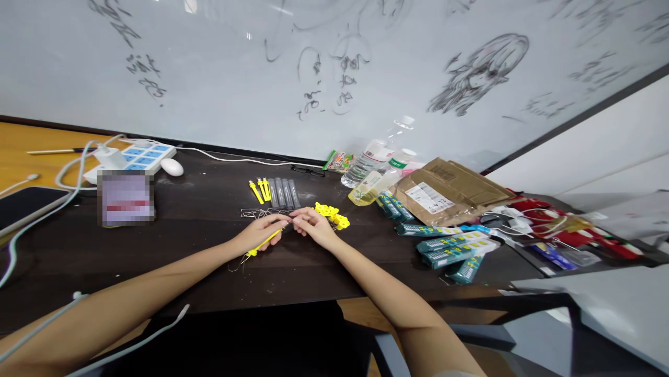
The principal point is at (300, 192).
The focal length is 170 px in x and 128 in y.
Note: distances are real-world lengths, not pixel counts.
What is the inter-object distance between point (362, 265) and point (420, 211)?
388 mm

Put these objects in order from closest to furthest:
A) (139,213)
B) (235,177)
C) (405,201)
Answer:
(139,213), (235,177), (405,201)

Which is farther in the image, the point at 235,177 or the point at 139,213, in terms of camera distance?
the point at 235,177

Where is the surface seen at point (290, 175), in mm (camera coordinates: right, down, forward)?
(-35, -78, 589)

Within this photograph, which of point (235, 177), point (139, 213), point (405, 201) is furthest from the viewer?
point (405, 201)

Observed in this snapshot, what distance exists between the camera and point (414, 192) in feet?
1.922

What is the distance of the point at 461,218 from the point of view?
0.511 meters

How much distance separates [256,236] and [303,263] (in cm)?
13.8

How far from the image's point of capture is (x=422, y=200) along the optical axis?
1.866 ft

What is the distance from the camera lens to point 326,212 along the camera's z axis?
0.475 metres

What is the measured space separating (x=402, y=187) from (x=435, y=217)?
0.520 ft

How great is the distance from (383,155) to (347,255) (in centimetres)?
37.8

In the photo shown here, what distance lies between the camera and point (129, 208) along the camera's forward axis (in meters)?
0.355

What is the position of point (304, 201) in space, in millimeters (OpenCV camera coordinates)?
(13, 37, 503)

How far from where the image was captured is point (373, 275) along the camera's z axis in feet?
1.004

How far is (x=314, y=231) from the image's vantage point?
0.340 meters

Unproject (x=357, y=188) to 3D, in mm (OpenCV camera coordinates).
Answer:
(175, -16, 521)

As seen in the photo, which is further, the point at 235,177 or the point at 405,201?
the point at 405,201

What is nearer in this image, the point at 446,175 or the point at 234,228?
the point at 234,228

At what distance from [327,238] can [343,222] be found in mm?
112

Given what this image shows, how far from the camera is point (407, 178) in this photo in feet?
1.969

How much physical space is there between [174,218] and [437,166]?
0.741 m

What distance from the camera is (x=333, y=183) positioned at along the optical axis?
63.1 centimetres
